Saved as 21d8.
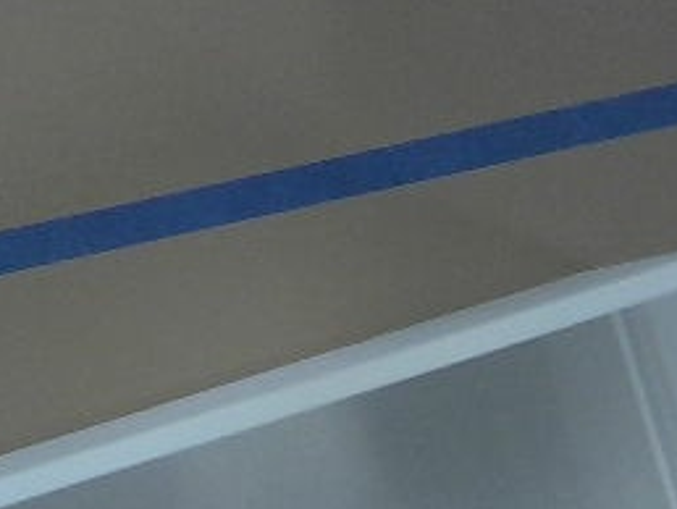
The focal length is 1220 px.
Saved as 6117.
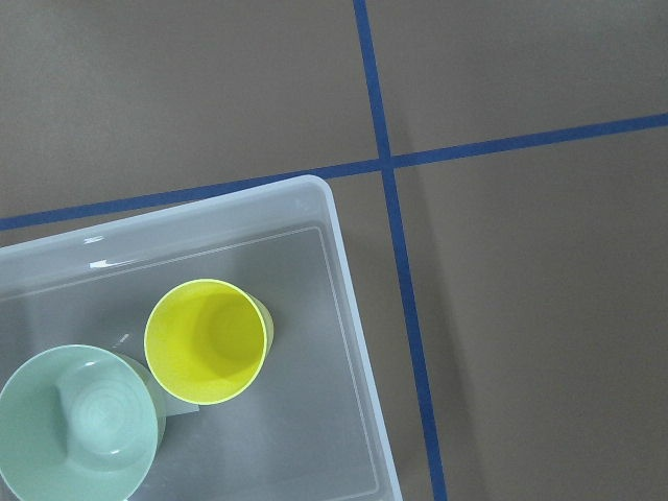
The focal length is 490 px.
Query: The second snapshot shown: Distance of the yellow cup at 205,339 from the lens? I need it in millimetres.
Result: about 370 millimeters
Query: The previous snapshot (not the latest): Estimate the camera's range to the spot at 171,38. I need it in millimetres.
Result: about 289 millimeters
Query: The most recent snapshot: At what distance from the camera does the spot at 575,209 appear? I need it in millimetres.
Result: about 390 millimeters
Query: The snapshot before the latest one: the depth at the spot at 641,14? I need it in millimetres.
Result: about 311 millimeters
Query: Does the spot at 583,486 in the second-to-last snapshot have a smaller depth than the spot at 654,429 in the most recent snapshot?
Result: yes
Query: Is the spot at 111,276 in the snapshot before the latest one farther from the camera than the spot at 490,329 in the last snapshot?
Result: no
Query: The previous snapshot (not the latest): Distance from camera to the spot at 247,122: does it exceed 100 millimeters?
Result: yes
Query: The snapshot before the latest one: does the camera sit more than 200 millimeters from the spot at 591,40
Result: yes
